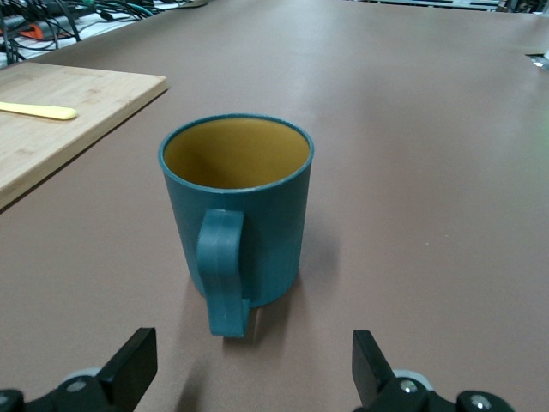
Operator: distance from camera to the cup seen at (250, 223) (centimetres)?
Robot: around 16.0 centimeters
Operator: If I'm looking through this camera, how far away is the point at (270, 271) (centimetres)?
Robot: around 18.9 centimeters
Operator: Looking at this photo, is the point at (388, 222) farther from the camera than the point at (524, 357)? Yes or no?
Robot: yes
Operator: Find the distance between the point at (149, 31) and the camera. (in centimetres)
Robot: around 74.9 centimeters
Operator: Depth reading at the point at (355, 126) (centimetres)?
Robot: around 40.6 centimeters
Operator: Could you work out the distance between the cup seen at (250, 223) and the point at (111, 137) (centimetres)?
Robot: around 28.4 centimeters
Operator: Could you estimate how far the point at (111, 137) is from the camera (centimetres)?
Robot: around 36.9 centimeters
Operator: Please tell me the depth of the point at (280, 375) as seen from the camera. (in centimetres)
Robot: around 17.4 centimeters
